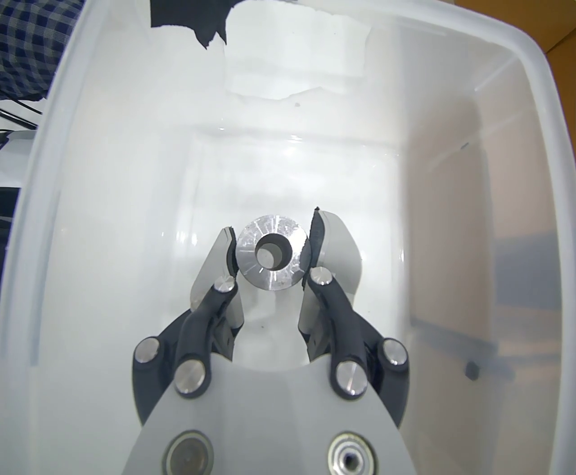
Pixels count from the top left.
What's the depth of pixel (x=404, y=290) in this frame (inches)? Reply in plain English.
The estimated depth of pixel (x=404, y=290) from the camera is 6 inches.
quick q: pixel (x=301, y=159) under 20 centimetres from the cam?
Yes
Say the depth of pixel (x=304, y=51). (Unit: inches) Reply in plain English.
Pixel (x=304, y=51) sits 4 inches from the camera.
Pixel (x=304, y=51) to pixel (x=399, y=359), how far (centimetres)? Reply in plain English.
A string stretched from pixel (x=304, y=51) to pixel (x=399, y=359) would measure 14 centimetres.
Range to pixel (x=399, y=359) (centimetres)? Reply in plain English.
From the lens, pixel (x=399, y=359) is about 6 centimetres away.
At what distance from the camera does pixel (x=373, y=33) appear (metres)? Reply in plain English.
The depth of pixel (x=373, y=33) is 0.09 metres.
